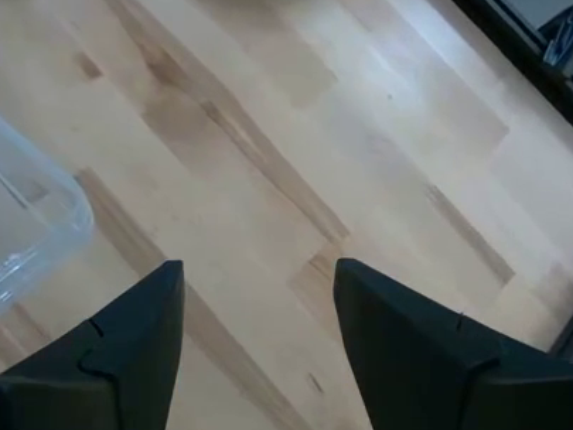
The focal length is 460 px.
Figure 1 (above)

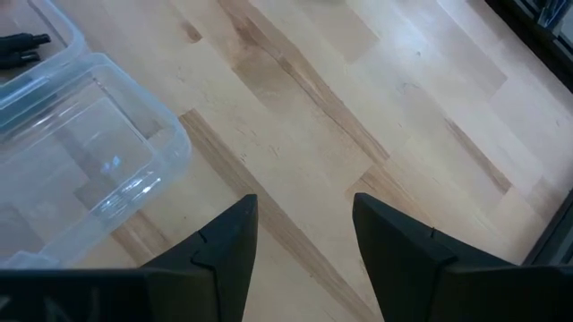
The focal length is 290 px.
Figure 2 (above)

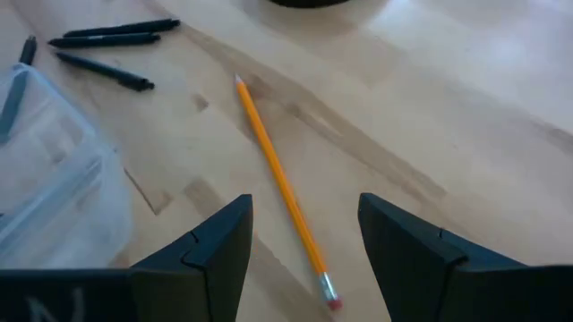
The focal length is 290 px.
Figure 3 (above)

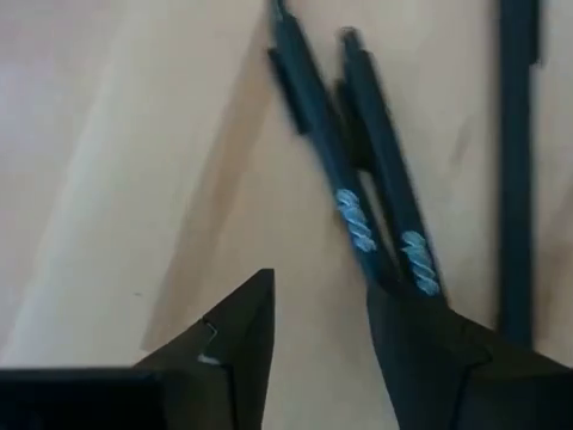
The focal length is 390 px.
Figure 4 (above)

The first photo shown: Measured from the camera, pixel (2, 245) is 229 mm away.
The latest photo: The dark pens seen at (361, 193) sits 122 mm from the camera.
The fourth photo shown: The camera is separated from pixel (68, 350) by 130 mm.
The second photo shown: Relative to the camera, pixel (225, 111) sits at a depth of 229 mm.
